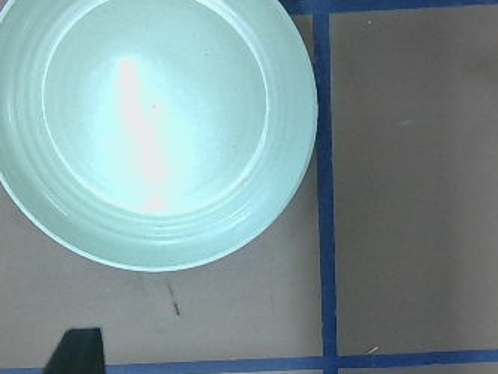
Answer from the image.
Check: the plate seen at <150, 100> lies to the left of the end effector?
Yes.
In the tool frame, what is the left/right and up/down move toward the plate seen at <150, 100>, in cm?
8.5 to the left; 2.7 up
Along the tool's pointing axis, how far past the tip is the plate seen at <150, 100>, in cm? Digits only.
26.9
